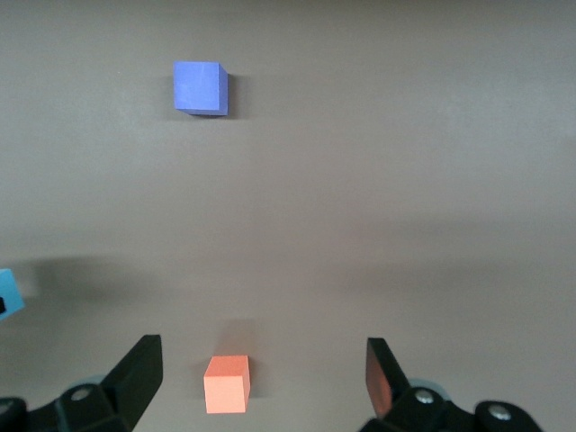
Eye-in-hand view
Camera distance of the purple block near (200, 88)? The depth is 45.5 centimetres.
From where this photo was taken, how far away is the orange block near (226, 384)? I'd say 53.3 centimetres.
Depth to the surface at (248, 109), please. Roughly 51.7 centimetres.
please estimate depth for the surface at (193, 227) Approximately 54.8 centimetres.
